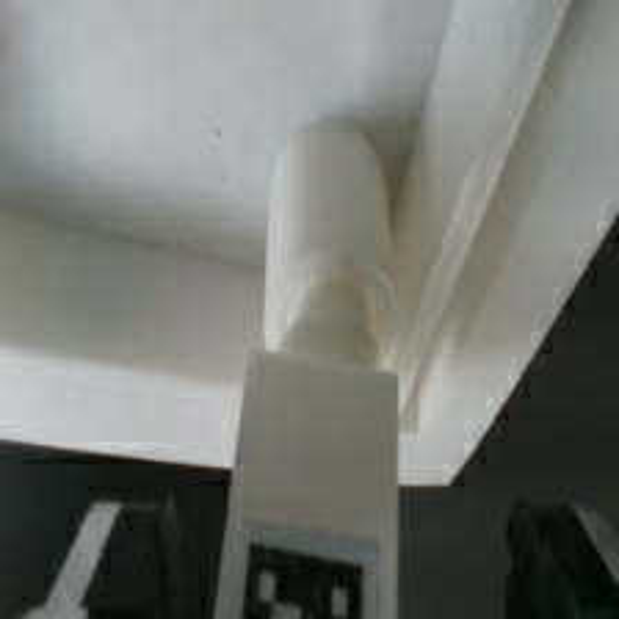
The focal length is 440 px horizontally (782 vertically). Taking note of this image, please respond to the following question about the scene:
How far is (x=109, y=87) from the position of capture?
0.345 feet

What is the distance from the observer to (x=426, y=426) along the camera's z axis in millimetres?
129

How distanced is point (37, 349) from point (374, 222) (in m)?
0.083

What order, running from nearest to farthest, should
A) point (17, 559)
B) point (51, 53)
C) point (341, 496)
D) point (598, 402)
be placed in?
point (341, 496) < point (51, 53) < point (598, 402) < point (17, 559)

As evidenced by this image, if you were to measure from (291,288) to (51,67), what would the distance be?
6.4 cm

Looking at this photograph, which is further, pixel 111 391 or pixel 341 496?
pixel 111 391

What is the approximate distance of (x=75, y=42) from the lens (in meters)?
0.100

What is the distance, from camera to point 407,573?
0.837ft

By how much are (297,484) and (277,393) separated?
0.011 m

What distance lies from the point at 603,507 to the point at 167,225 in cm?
22.7

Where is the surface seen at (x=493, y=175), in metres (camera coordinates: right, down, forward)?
(0.036, -0.014, 0.087)

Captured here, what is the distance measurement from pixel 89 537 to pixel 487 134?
0.082 meters

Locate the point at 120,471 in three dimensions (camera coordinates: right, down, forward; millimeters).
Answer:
(-84, 41, 190)

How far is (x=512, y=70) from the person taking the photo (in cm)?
7.7

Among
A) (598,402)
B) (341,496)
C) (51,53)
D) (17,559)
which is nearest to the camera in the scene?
(341,496)

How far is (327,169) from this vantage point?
0.334ft

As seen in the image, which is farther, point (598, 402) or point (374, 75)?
point (598, 402)

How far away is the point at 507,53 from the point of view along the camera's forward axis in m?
0.078

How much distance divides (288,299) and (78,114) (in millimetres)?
59

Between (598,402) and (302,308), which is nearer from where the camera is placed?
(302,308)

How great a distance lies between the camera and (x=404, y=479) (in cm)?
14.4

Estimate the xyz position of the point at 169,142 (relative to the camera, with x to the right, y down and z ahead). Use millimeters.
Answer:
(-37, -23, 112)

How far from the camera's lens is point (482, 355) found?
0.113 metres
